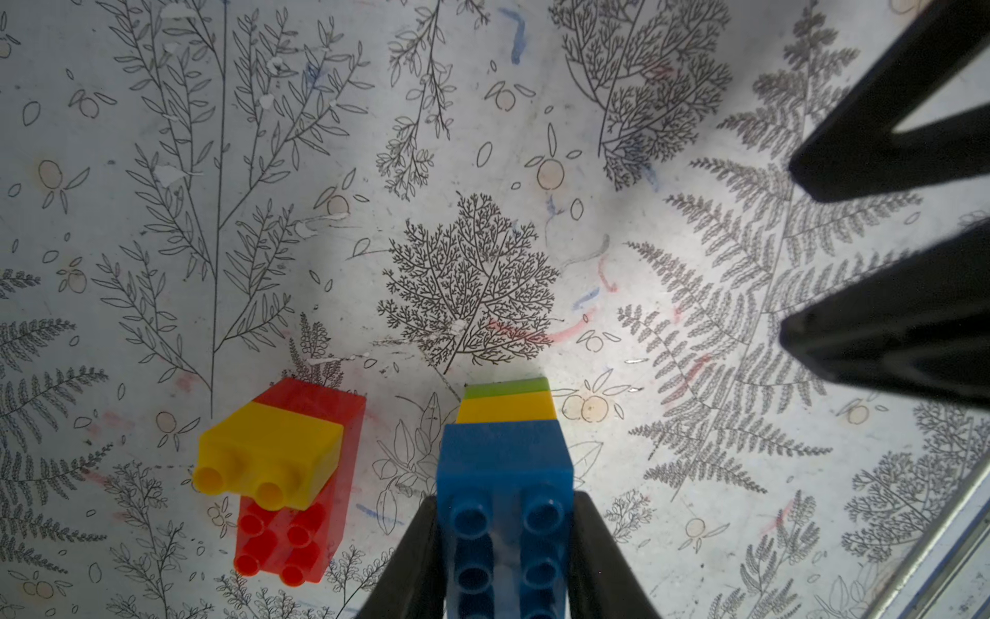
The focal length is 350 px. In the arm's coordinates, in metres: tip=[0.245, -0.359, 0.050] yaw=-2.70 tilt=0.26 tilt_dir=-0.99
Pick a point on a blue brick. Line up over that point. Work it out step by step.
Blue brick: pixel (507, 469)
Where the gripper would land: (501, 508)
Error right in the picture ~ 0.002 m
Error up in the picture ~ 0.020 m
Picture right, in the arm's axes = (cos(yaw), sin(yaw)) = (cos(-2.70), sin(-2.70)) = (-0.904, -0.427)
Picture up, in the arm's axes = (-sin(yaw), cos(yaw)) = (0.427, -0.904)
Move = error right * picture right + error up * picture up = 0.002 * (-0.904, -0.427) + 0.020 * (0.427, -0.904) = (0.007, -0.019) m
Target = tip + move = (0.245, -0.359) + (0.007, -0.019) = (0.252, -0.378) m
Distance to move = sqrt(0.007**2 + (-0.019)**2) = 0.02025 m
Already lined up (within 0.02 m)? 0.02025 >= 0.02, so no
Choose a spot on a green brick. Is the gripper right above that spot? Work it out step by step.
Green brick: pixel (527, 385)
Where the gripper would land: (501, 508)
Error right in the picture ~ 0.007 m
Error up in the picture ~ 0.018 m
Picture right, in the arm's axes = (cos(yaw), sin(yaw)) = (cos(-2.70), sin(-2.70)) = (-0.904, -0.427)
Picture up, in the arm's axes = (-sin(yaw), cos(yaw)) = (0.427, -0.904)
Move = error right * picture right + error up * picture up = 0.007 * (-0.904, -0.427) + 0.018 * (0.427, -0.904) = (0.001, -0.019) m
Target = tip + move = (0.245, -0.359) + (0.001, -0.019) = (0.246, -0.378) m
Distance to move = sqrt(0.001**2 + (-0.019)**2) = 0.019 m
Lined up (within 0.02 m)? 0.019 < 0.02, so yes
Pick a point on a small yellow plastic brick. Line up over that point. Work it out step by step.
Small yellow plastic brick: pixel (269, 452)
Where the gripper would land: (501, 508)
Error right in the picture ~ -0.064 m
Error up in the picture ~ 0.014 m
Picture right, in the arm's axes = (cos(yaw), sin(yaw)) = (cos(-2.70), sin(-2.70)) = (-0.904, -0.427)
Picture up, in the arm's axes = (-sin(yaw), cos(yaw)) = (0.427, -0.904)
Move = error right * picture right + error up * picture up = -0.064 * (-0.904, -0.427) + 0.014 * (0.427, -0.904) = (0.064, 0.015) m
Target = tip + move = (0.245, -0.359) + (0.064, 0.015) = (0.309, -0.344) m
Distance to move = sqrt(0.064**2 + 0.015**2) = 0.066 m
Already lined up (within 0.02 m)? 0.066 >= 0.02, so no
